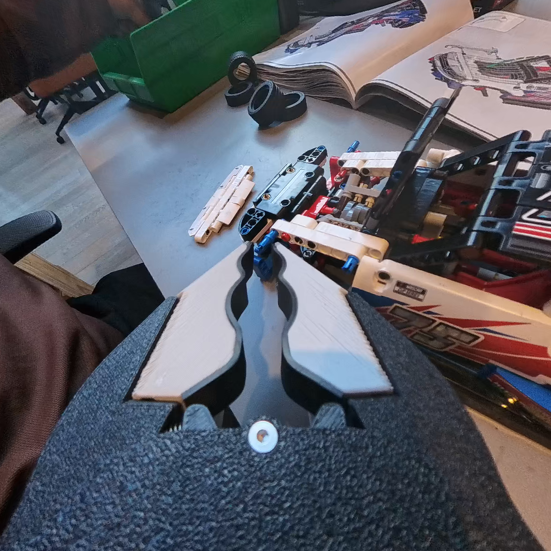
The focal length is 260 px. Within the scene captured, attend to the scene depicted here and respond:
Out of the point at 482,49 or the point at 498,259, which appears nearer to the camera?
the point at 498,259

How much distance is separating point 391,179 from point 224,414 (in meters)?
0.15

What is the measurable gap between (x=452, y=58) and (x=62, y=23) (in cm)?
46.5

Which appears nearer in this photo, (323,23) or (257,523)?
(257,523)

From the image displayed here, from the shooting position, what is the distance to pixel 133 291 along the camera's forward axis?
36.5 centimetres

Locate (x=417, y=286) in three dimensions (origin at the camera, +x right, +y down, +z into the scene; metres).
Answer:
(0.056, 0.004, 0.106)

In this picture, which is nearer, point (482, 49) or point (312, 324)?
point (312, 324)

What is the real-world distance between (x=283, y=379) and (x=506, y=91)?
31.2 cm

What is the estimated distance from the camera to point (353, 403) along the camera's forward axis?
63 millimetres

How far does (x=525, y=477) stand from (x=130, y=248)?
151.0 centimetres

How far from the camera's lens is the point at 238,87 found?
375mm

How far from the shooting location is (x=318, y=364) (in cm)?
7.2

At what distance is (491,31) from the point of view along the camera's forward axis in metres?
0.28

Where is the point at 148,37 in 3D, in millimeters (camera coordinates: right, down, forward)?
(-171, -317, 333)

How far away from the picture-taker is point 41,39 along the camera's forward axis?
0.31 meters

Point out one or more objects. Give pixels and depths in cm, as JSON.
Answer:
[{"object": "grey table", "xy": [164, 170], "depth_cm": 32.1}, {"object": "open instruction book", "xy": [390, 57], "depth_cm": 28.5}, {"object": "green bin", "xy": [191, 44], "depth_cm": 37.5}, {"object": "partly built race car model", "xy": [424, 230], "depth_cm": 13.3}, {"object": "white assembly", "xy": [224, 202], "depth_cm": 24.4}]

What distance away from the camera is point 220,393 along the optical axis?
69 millimetres

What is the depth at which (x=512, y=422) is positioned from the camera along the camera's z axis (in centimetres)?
11.6
